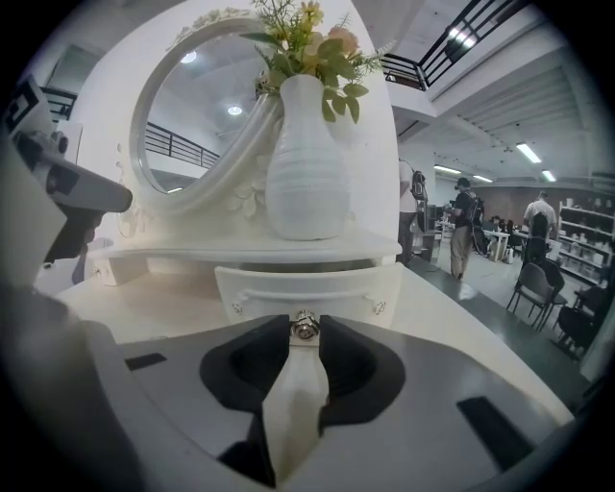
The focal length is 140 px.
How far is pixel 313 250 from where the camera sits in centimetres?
12.9

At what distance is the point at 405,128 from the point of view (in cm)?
215.1

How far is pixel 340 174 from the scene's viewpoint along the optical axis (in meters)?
0.14

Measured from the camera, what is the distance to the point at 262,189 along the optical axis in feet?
0.78

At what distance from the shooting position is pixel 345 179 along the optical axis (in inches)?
5.84

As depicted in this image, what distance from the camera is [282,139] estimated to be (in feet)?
0.47

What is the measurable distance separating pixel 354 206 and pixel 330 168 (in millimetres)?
152

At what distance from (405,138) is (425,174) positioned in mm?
974

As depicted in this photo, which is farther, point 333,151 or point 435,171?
point 435,171

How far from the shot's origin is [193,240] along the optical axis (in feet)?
0.88

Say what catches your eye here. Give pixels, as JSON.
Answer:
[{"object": "small white drawer", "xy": [308, 285]}]

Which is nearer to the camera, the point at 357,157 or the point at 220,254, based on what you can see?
the point at 220,254

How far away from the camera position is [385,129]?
23.7 centimetres

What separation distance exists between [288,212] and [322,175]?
51mm

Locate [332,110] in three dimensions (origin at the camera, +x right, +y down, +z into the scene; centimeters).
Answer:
(4.0, -22.1, 18.7)

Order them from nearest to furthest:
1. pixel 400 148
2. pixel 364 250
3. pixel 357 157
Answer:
pixel 364 250 → pixel 357 157 → pixel 400 148

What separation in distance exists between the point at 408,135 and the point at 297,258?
369.8cm

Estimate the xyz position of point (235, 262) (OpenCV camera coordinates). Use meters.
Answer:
(-0.074, 0.019, 0.140)
